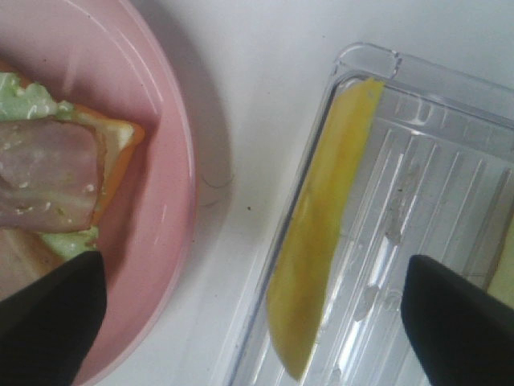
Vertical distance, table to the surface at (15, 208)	1.3in
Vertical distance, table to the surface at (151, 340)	0.0in
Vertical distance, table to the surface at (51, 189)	1.3in
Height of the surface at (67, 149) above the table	1.2in
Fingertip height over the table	2.7in
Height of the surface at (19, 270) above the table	1.2in
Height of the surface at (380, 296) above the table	0.0in
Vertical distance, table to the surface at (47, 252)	1.2in
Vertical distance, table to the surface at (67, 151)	1.2in
